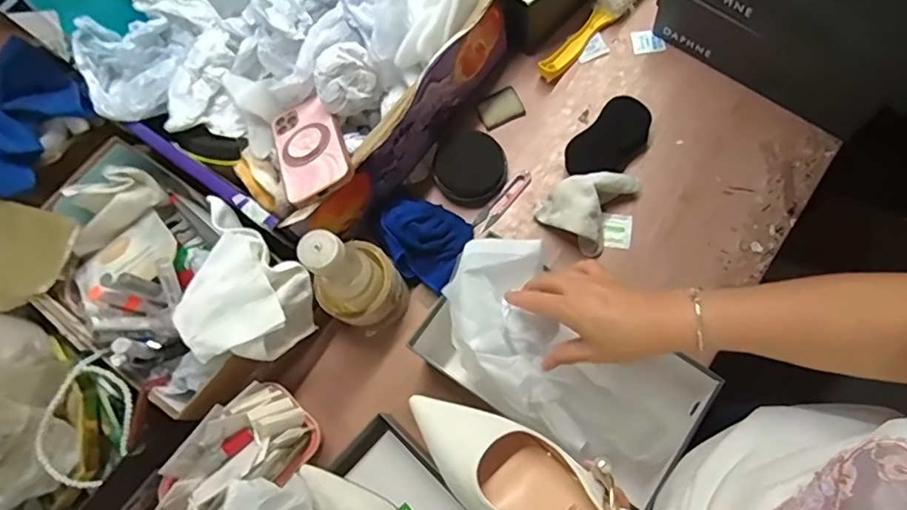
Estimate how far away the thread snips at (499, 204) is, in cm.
71.8
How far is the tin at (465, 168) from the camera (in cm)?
70.9
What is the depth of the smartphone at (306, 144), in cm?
60.4
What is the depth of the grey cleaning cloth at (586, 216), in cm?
69.0
